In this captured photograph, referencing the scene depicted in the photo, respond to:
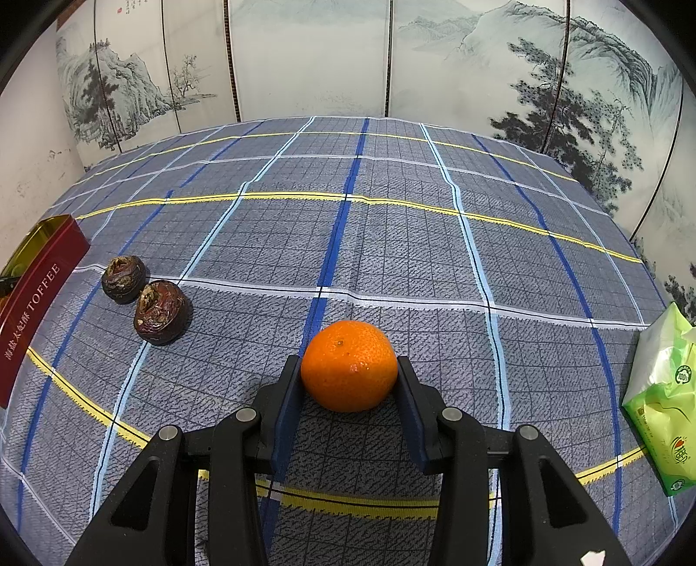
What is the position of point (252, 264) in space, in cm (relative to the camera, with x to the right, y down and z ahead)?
(-6.4, -2.1, 17.4)

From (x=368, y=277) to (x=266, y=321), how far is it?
68mm

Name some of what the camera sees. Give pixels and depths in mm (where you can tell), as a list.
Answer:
- green tissue pack (664, 405)
- painted folding screen (305, 57)
- orange mandarin (349, 366): 94 mm

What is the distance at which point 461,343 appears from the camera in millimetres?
135

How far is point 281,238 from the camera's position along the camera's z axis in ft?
0.628

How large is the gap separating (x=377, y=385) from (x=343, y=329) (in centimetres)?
2.6

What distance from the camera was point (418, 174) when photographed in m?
0.265

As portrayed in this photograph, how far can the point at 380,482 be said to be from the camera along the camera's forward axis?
92 millimetres

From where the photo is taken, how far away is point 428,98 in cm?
59.8

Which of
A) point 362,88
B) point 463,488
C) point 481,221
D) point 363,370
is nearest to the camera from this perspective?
point 463,488

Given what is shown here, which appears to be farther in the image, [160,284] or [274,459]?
[160,284]

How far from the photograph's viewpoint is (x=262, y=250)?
0.184 meters

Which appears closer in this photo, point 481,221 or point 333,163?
point 481,221

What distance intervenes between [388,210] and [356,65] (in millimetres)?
692

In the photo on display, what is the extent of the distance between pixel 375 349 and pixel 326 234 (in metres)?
0.117

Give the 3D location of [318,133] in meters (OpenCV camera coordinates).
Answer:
(-0.044, -0.255, 0.363)

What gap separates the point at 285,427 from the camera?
77 mm

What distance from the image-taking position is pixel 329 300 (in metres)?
0.154
